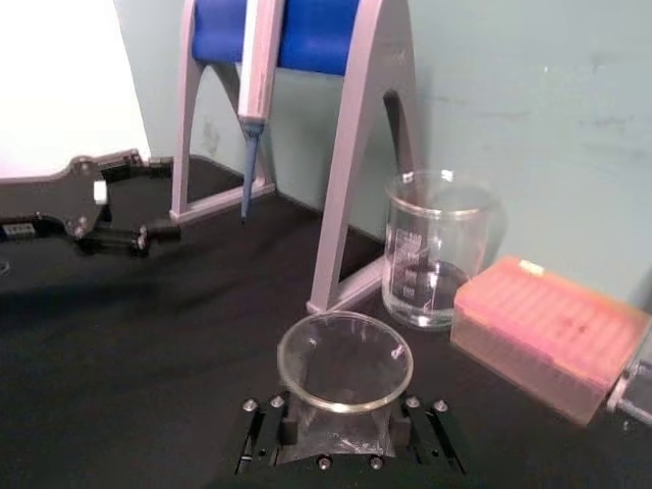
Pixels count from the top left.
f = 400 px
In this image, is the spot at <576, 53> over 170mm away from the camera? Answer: yep
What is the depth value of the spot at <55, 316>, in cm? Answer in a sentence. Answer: The spot at <55, 316> has a depth from the camera of 37.8cm.
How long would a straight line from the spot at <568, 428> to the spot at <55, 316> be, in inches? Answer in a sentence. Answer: Measured in 3D, the distance from the spot at <568, 428> to the spot at <55, 316> is 17.3in.
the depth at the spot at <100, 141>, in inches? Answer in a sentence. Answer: In this image, the depth of the spot at <100, 141> is roughly 37.1in.
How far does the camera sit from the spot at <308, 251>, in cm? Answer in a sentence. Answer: The distance between the lens and the spot at <308, 251> is 47.5cm.
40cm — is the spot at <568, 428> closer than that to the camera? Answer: yep
